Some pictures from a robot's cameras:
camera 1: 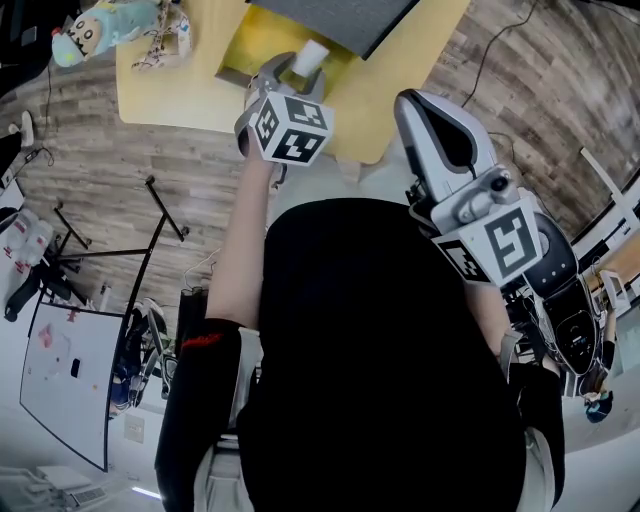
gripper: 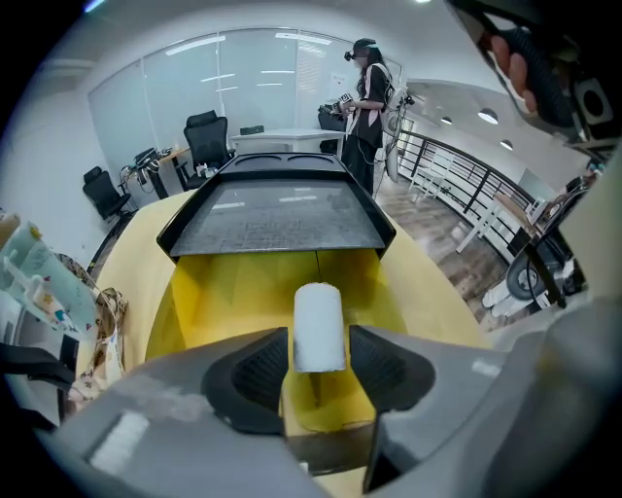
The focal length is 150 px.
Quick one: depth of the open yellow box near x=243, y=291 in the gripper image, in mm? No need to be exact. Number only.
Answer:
147
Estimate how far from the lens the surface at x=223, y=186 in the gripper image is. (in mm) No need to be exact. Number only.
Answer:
168
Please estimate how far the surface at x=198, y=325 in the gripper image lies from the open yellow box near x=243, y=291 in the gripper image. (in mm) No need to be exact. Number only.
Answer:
59
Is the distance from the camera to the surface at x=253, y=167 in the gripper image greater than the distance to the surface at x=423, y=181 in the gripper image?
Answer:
no
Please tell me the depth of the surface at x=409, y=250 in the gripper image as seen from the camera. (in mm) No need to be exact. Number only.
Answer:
198
